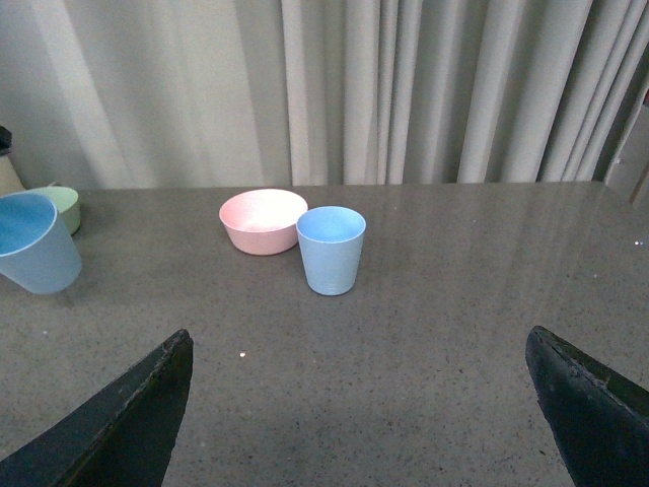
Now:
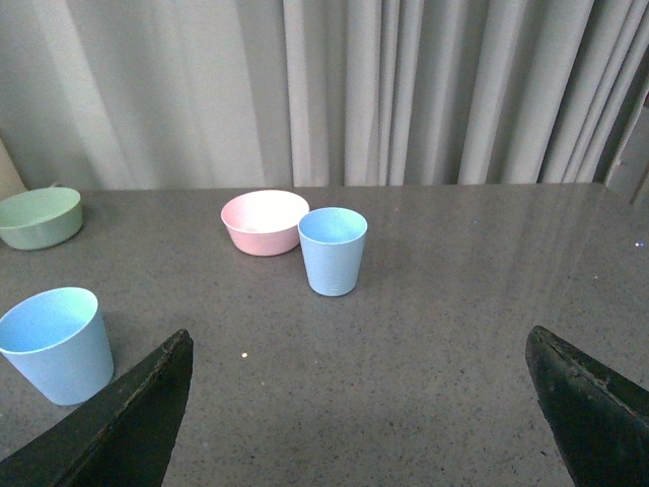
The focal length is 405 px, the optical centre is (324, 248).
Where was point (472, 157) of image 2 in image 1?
[471, 156]
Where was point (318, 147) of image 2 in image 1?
[317, 146]
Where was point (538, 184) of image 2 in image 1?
[538, 182]
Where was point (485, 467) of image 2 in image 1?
[483, 466]
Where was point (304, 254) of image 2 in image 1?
[303, 253]
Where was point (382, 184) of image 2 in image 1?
[381, 182]
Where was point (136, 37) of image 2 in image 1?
[134, 35]
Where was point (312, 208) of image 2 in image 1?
[311, 207]
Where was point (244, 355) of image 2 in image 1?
[243, 355]
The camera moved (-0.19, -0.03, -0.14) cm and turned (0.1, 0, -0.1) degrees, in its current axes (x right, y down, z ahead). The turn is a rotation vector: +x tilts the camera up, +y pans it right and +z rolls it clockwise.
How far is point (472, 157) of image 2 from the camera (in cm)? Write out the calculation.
In image 1: (471, 156)
Lens distortion: small
With the camera's turn undone = (471, 156) rotated by (-0.1, 0, 0.1) degrees = (471, 157)
Disparity in x = 471 - 472 = -1 px, too small to triangulate
Depth by eye ≈ 69.9 cm
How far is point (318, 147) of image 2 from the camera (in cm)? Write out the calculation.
In image 1: (317, 146)
Lens distortion: small
With the camera's turn undone = (317, 146) rotated by (-0.1, 0, 0.1) degrees = (317, 147)
Disparity in x = 317 - 318 = -1 px, too small to triangulate
Depth by eye ≈ 68.1 cm
